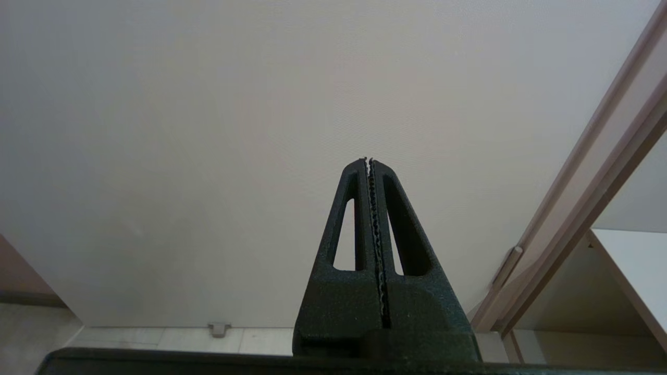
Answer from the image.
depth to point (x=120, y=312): 29.6 inches
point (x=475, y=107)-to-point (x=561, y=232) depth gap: 5.1 inches
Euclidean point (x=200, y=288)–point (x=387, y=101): 21.1 inches
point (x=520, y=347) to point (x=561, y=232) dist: 12.4 inches
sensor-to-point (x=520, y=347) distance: 28.2 inches
